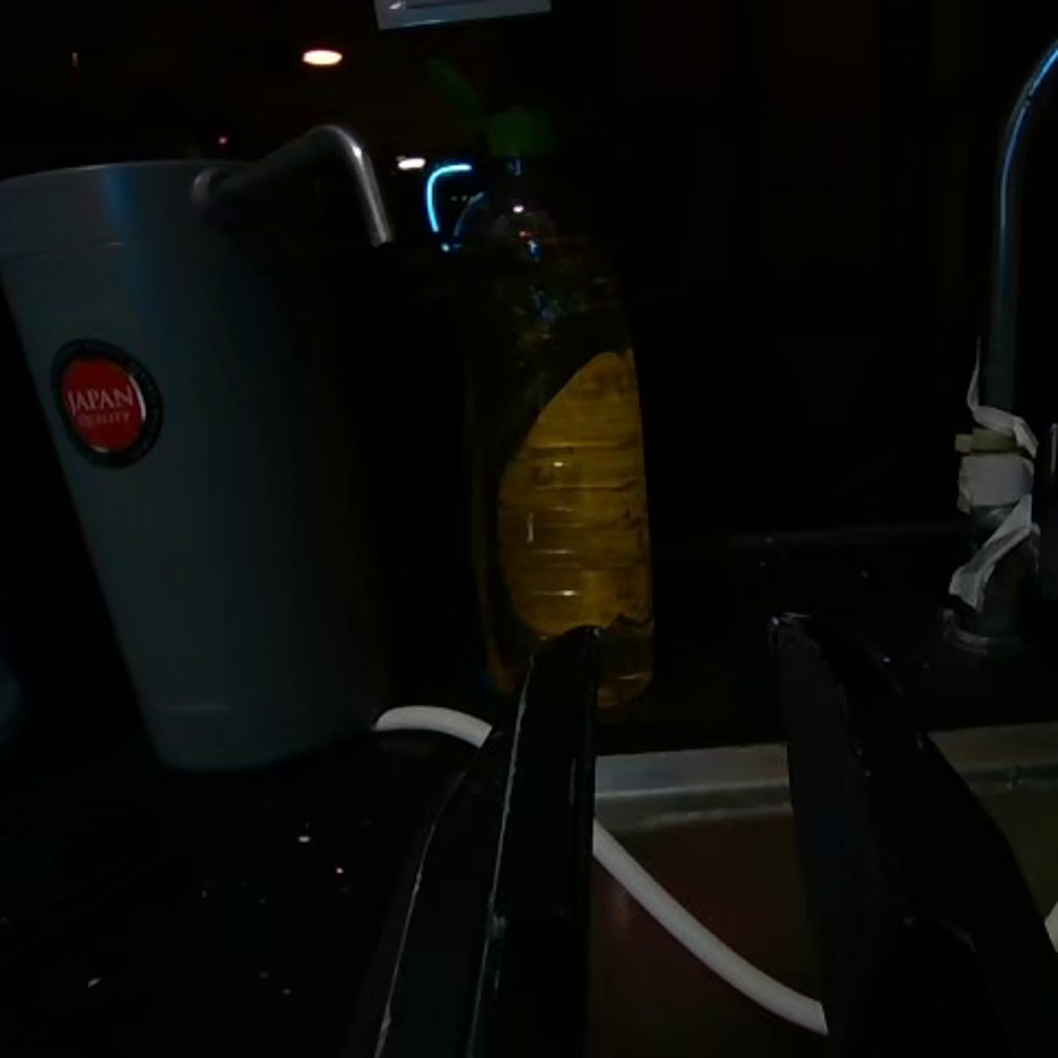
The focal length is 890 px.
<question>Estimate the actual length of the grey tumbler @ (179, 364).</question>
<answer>244 mm</answer>
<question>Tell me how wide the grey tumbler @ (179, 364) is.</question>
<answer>114 mm</answer>
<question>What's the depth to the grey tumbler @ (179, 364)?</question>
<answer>340 mm</answer>
